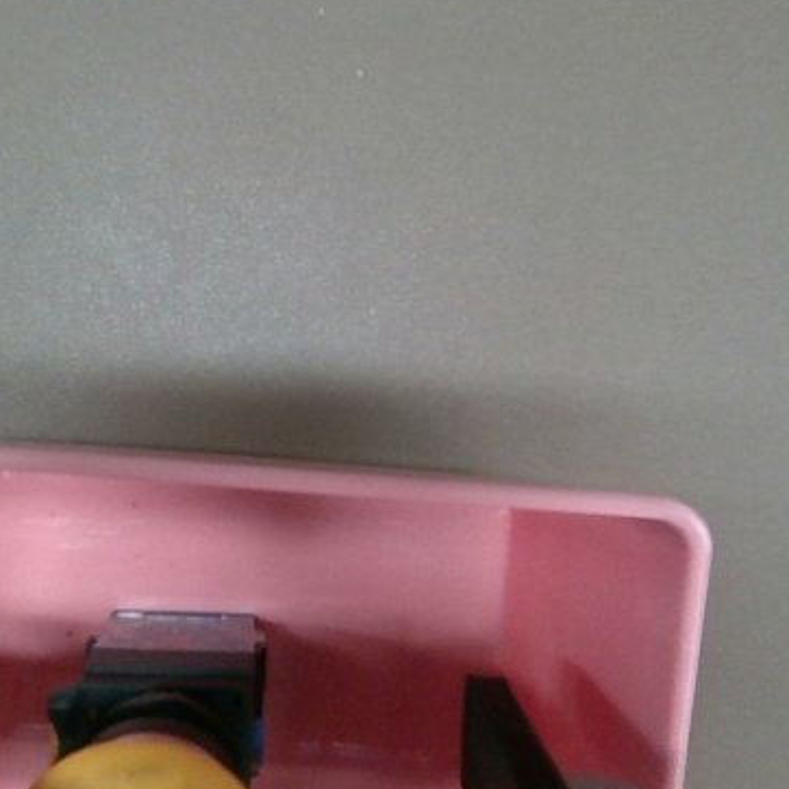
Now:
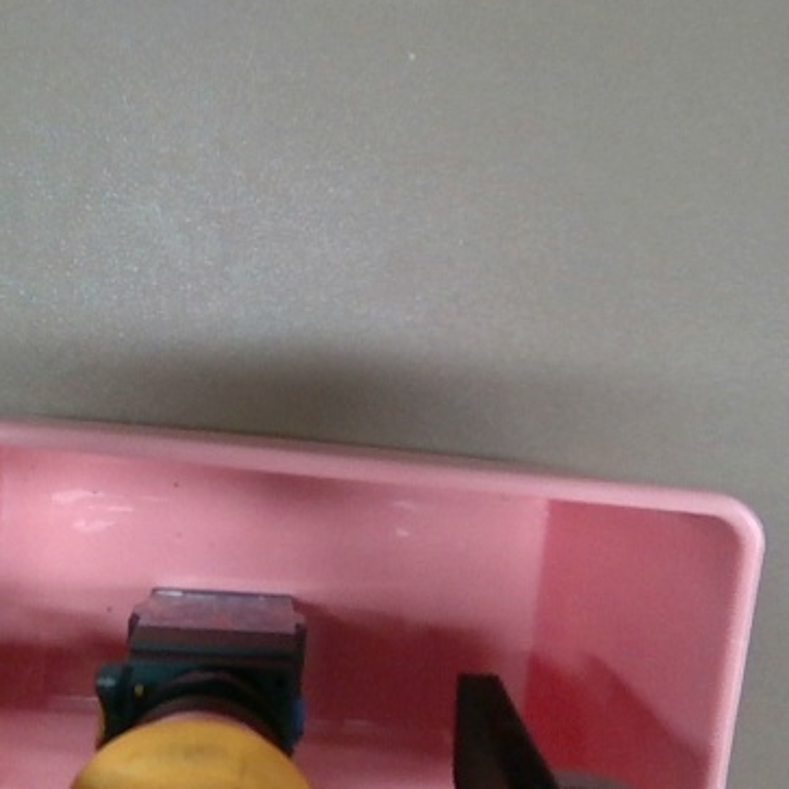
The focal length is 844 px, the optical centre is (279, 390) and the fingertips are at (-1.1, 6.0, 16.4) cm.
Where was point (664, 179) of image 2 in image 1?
[613, 190]
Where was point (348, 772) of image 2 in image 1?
out of view
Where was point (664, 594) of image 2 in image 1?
[620, 600]
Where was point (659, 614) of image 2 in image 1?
[617, 619]
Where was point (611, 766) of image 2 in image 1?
[586, 772]
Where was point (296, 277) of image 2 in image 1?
[249, 293]
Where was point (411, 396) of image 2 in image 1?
[370, 411]
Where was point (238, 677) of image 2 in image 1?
[194, 698]
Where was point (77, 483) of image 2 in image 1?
[34, 505]
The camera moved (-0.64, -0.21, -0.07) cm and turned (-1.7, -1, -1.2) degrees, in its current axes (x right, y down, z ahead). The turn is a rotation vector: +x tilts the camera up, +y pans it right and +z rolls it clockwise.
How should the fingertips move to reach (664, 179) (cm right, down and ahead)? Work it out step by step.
Match in image 1: (613, 190)
Lens distortion: small
With the camera's turn undone = (613, 190) rotated by (1.7, 1, 1.2) degrees = (637, 169)
Parallax in x = 637 - 664 = -27 px
Pixels from centre = 637 - 279 = 358 px
Depth = (focal length · move right - pixels from centre · move ahead) / parallax = (844 · (-0.64) - 358 · (-0.07)) / (-27) = (-540.16 - (-25.06)) / (-27) = -515.1 / (-27) = 19.1 cm
Right of the camera = (x - centre x) · depth / focal length = (664 - 279) · 19.1 / 844 = 8.7 cm
Down from the camera = (y - centre y) · depth / focal length = (179 - 390) · 19.1 / 844 = -4.8 cm
From the fingertips = (right, down, depth) - fingertips = (8.7, -4.8, 19.1) - (-1.1, 6.0, 16.4) = (9.8, -10.8, 2.7) cm
If I closed now, would that point be between the fingertips? no
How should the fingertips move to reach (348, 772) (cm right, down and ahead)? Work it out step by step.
Match in image 1: out of view, so can't triangulate
Estimated depth ≈ 20.0 cm
Right of the camera = (x - centre x) · depth / focal length = (348 - 279) · 20.0 / 844 = 1.6 cm
Down from the camera = (y - centre y) · depth / focal length = (772 - 390) · 20.0 / 844 = 9.1 cm
From the fingertips = (right, down, depth) - fingertips = (1.6, 9.1, 20.0) - (-1.1, 6.0, 16.4) = (2.7, 3.1, 3.6) cm
If I closed now, would that point be between the fingertips? no
